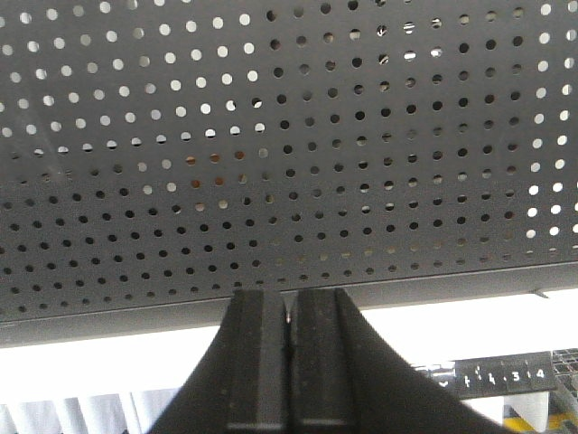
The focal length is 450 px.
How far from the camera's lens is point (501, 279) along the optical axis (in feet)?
1.08

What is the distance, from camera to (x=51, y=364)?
0.33 meters

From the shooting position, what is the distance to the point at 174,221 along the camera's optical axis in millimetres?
309

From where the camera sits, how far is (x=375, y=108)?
284mm

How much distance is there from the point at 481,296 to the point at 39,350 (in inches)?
12.85

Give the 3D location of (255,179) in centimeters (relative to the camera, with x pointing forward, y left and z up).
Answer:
(29.9, 2.2, 1.6)

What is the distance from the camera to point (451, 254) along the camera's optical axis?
0.32 m

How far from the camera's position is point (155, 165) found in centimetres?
29.5

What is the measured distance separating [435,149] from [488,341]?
136 mm

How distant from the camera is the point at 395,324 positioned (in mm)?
315

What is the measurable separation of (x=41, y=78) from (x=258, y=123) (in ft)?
0.44

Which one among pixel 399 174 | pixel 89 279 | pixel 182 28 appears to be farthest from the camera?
pixel 89 279

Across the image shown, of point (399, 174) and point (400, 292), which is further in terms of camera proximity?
point (400, 292)

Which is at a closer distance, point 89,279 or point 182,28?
point 182,28

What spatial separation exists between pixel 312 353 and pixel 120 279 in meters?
0.28

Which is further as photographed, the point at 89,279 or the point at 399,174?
the point at 89,279

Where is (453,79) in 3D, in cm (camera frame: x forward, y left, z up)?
(27.8, -10.2, 7.7)

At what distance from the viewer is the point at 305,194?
303 mm

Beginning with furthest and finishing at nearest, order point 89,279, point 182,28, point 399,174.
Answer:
1. point 89,279
2. point 399,174
3. point 182,28

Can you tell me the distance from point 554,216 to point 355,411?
0.30 meters

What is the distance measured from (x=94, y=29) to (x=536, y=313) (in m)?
0.34

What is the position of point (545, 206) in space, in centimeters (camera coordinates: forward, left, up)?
(30.9, -17.6, -0.2)

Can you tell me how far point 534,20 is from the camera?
267mm
